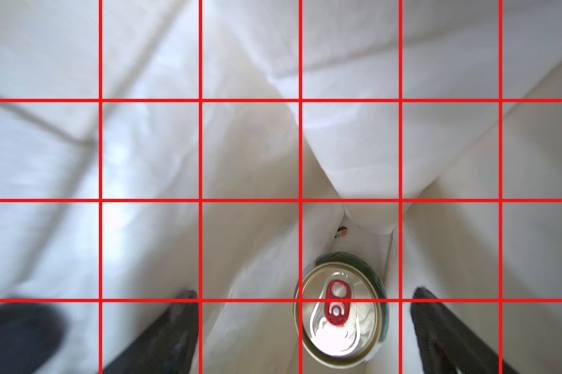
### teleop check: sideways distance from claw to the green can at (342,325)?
right: 23 mm

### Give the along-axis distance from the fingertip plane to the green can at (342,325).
30 mm

